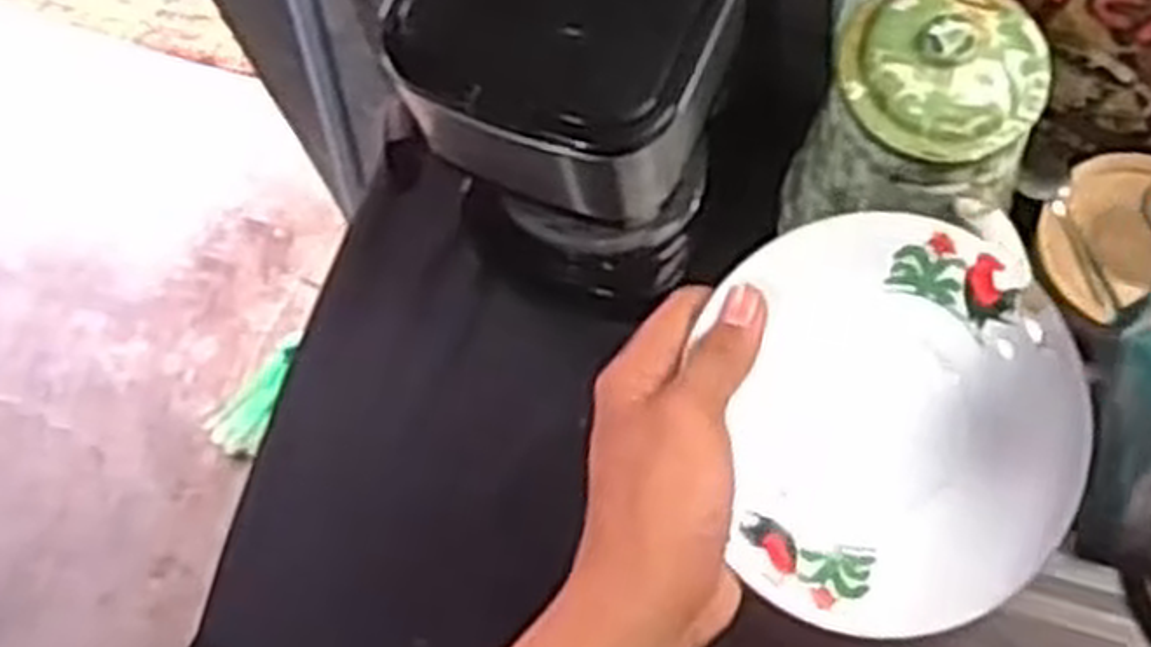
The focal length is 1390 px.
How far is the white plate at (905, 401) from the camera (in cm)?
50.5
